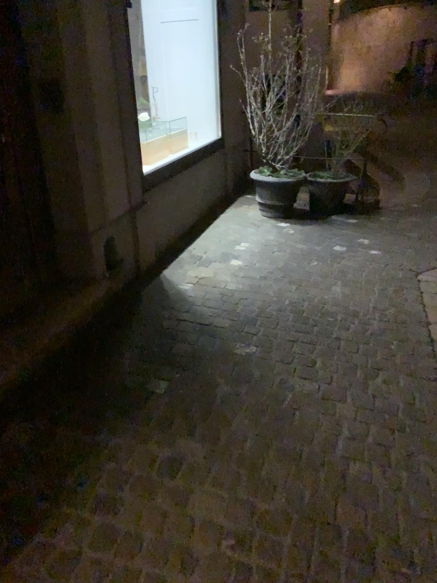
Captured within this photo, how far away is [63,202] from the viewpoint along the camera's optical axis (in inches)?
107

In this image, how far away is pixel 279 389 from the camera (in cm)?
221

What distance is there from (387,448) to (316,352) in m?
0.70

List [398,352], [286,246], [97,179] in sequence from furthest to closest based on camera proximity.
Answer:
[286,246] > [97,179] > [398,352]

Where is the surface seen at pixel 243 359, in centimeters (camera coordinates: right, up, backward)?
(13, -38, -242)

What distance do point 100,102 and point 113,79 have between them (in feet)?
0.74

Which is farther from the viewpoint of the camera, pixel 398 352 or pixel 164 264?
pixel 164 264

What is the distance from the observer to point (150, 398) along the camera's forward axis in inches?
84.0

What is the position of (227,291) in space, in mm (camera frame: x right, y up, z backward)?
(66, -42, -3168)

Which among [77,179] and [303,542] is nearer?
[303,542]

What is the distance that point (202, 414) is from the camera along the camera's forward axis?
204 centimetres

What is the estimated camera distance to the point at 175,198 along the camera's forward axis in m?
4.02

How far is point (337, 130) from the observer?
464 cm

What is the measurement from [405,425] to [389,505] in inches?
18.0

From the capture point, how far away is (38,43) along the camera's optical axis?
7.87ft

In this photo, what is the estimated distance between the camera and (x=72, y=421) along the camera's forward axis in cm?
199

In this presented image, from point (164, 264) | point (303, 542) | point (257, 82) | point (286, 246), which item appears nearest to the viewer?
point (303, 542)

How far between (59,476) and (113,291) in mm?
1484

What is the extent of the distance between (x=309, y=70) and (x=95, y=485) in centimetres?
379

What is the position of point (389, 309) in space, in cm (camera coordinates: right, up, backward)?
(107, -15, -299)

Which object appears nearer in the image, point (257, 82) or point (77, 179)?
point (77, 179)

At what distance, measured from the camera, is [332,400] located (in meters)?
2.14

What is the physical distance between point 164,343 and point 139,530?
3.70 feet
